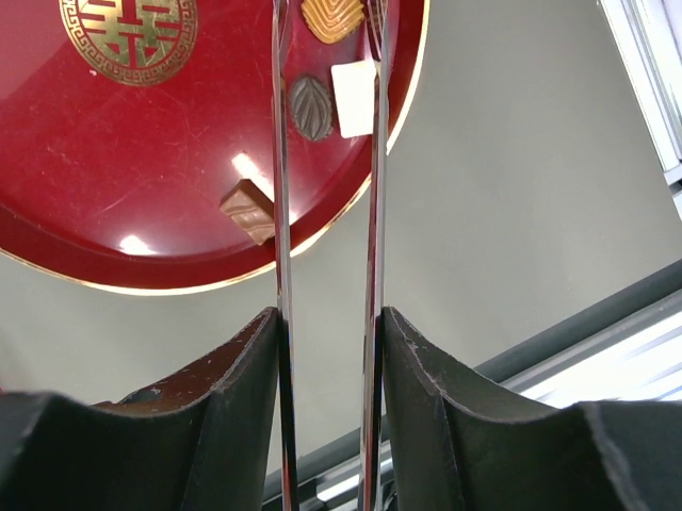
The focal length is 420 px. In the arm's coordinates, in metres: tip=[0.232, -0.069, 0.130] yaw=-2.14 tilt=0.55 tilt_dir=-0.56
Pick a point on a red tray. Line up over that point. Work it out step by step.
Red tray: pixel (119, 170)
Where the gripper would land: (333, 230)
Gap right in the picture: about -0.126 m
Gap up in the picture: about 0.037 m
Picture right, in the arm's axes = (cos(yaw), sin(yaw)) = (cos(-2.14), sin(-2.14)) = (-0.539, -0.842)
Picture up, in the arm's axes = (-sin(yaw), cos(yaw)) = (0.842, -0.539)
Move = gap right * picture right + gap up * picture up = -0.126 * (-0.539, -0.842) + 0.037 * (0.842, -0.539) = (0.099, 0.086) m
Goal = tip + move = (0.232, -0.069) + (0.099, 0.086) = (0.331, 0.017) m
Distance to move = sqrt(0.099^2 + 0.086^2) = 0.131 m
Already lined up (within 0.02 m)? 0.131 >= 0.02, so no
